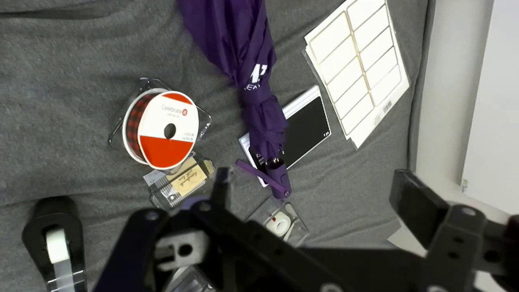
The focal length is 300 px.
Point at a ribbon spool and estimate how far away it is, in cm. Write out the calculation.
Position in the image: (161, 117)
Opposite edges: (146, 163), (174, 91)
Size in the image = √((174 − 146)² + (163 − 91)²) = 77 px
Real size ≈ 9.2 cm
Depth = focal length × real size ÷ size in the image = 300 × 9.2 ÷ 77 = 35.8 cm
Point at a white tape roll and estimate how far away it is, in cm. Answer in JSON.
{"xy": [278, 225], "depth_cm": 64.0}
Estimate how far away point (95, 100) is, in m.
0.398
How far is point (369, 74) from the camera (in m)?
0.684
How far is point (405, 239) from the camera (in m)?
1.023
